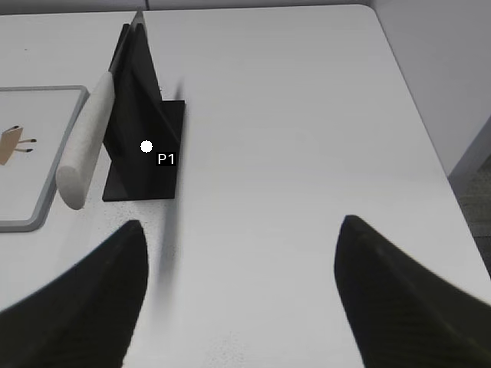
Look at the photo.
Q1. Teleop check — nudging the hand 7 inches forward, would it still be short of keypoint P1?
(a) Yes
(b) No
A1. (a)

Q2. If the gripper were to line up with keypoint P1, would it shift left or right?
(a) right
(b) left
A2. (b)

